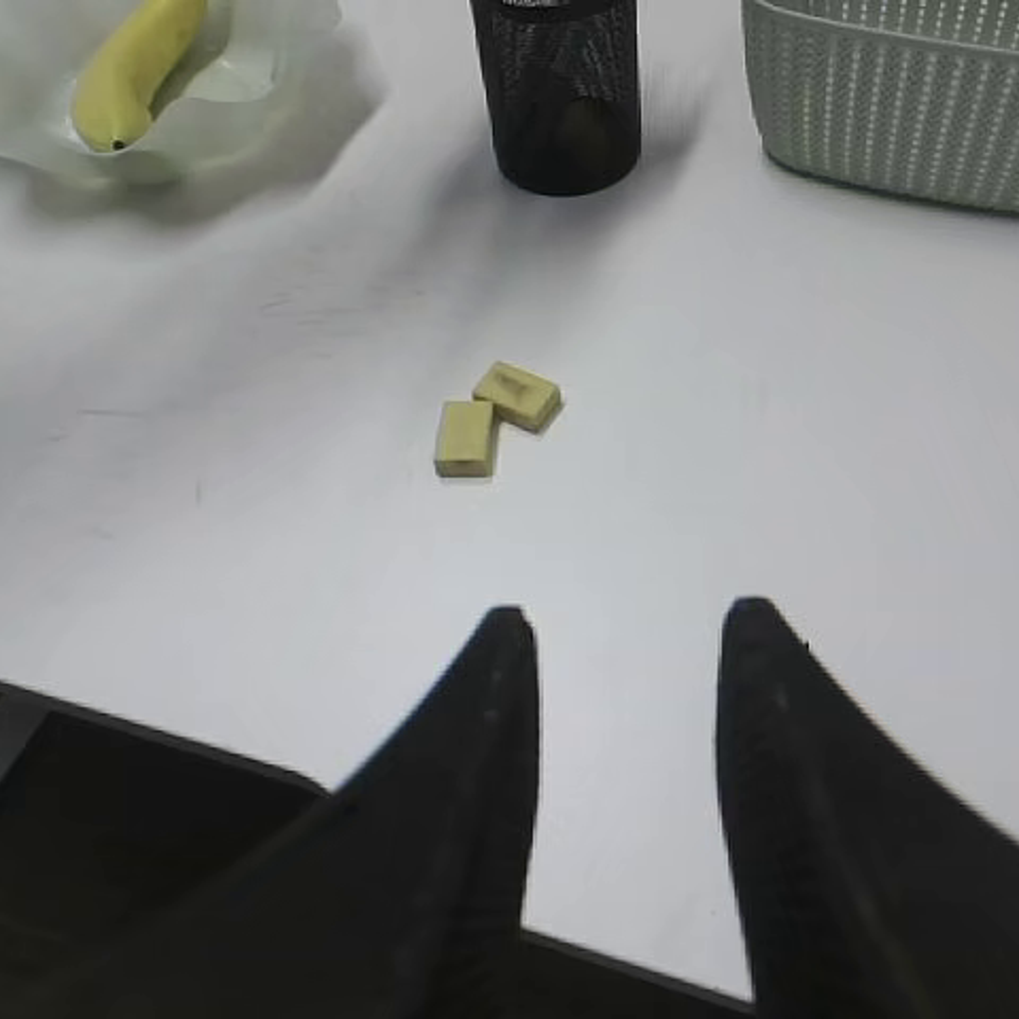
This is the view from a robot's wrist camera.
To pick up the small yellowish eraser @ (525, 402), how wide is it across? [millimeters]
Close to 22 mm.
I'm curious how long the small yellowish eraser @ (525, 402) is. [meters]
Maybe 0.032 m.
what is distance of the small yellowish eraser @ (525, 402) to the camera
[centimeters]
I'd say 41.0 cm.
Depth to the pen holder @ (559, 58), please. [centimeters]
About 45.6 cm.
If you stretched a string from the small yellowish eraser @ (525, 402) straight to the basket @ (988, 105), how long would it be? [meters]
It comes to 0.227 m.
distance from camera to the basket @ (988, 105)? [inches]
Approximately 17.0 in.
